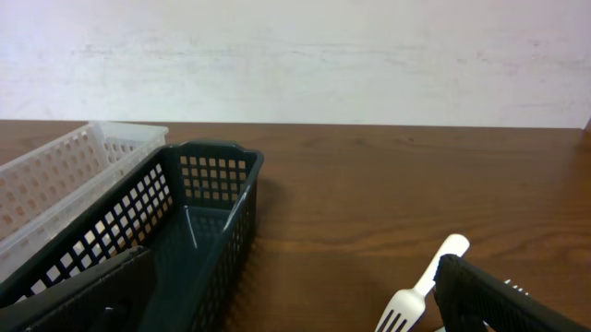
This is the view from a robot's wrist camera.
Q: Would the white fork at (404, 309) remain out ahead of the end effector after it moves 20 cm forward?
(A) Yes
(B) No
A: (B)
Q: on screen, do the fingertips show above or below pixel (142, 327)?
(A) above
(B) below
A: (A)
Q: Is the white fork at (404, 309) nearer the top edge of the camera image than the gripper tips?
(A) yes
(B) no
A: (B)
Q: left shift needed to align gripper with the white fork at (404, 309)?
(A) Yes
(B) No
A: (B)
